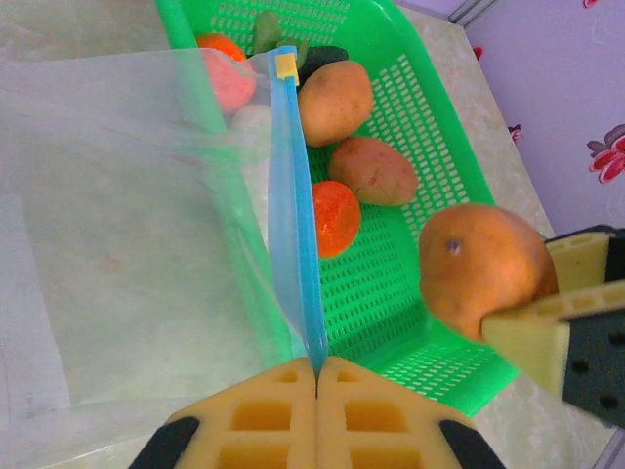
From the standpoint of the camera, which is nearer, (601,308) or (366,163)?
(601,308)

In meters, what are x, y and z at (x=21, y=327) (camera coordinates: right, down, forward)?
(-0.167, 0.054, 0.218)

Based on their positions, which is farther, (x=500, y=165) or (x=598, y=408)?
(x=500, y=165)

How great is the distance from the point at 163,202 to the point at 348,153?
0.168 meters

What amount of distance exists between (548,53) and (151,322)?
74.0cm

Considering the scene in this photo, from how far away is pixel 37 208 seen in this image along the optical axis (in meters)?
0.241

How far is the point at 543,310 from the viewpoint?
15.8 centimetres

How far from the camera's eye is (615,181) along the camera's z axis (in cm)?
60.3

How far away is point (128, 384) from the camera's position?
9.34 inches

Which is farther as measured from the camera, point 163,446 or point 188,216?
point 188,216

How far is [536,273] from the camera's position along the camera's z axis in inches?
6.47

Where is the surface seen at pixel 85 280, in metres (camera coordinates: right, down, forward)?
(-0.145, 0.030, 0.243)

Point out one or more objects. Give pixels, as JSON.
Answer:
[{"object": "clear bag", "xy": [118, 195]}]

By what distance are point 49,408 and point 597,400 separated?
26.8 centimetres

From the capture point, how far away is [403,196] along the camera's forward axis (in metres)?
0.370

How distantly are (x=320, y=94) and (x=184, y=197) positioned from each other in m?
0.146

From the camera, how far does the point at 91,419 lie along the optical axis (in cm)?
22.1

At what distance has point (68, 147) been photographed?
0.865 ft
